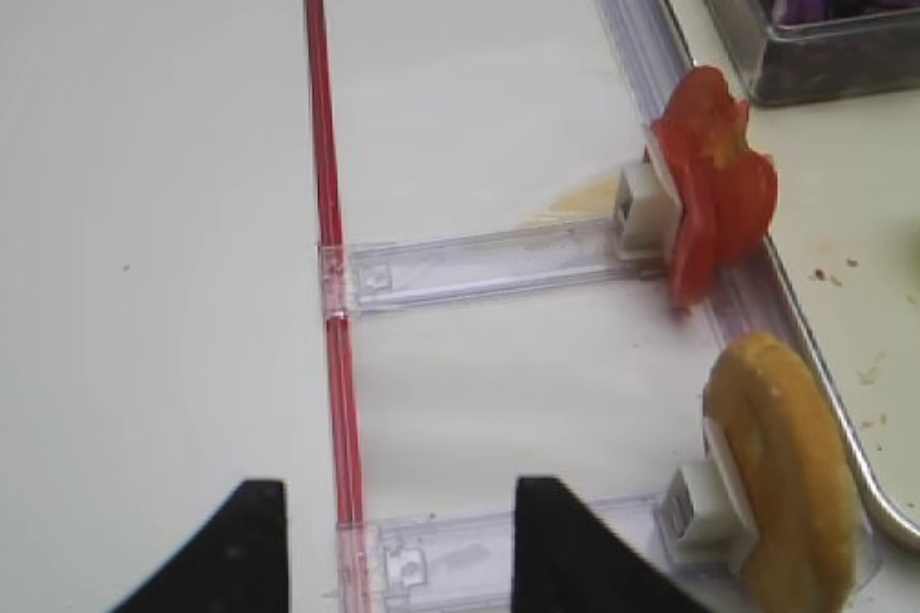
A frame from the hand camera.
Query: Would the gripper still be short of the red strip after advancing 20 inches in the direction it points? (yes/no)
Result: No.
Query: Is the robot's tool lined up with the red strip, allowing 2 inches of error? (yes/no)
Result: No.
